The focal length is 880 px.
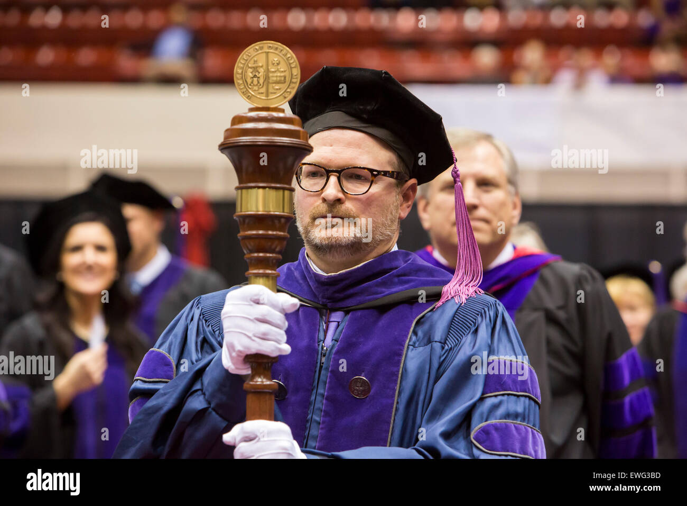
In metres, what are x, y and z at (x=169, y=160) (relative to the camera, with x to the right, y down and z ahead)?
(-1.89, -1.00, 9.58)

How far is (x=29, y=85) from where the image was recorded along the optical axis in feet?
32.6

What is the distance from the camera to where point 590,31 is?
1143 centimetres

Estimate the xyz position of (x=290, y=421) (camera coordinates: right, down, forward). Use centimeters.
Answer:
(-14, 44, 229)

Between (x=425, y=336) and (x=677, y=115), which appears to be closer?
(x=425, y=336)

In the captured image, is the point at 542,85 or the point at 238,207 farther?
the point at 542,85

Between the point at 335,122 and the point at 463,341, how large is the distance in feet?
2.27

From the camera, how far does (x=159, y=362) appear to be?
7.58 feet

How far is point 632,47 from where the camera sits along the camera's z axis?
1144cm

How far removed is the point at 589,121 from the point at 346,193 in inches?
295

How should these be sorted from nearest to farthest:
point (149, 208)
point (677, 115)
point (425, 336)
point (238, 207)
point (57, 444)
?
point (238, 207), point (425, 336), point (57, 444), point (149, 208), point (677, 115)

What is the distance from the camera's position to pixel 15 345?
4996mm

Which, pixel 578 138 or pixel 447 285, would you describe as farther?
pixel 578 138

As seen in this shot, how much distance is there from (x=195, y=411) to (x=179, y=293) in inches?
165

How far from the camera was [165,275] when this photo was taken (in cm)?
625

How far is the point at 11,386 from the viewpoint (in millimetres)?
4535

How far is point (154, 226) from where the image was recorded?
6148mm

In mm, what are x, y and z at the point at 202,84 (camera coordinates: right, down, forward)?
(-1592, -1897, 9953)

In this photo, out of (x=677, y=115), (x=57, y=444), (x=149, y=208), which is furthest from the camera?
(x=677, y=115)

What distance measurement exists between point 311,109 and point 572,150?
7410 mm

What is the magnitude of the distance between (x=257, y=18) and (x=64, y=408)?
8.09m

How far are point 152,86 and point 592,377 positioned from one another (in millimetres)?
7451

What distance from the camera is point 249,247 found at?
1.93m
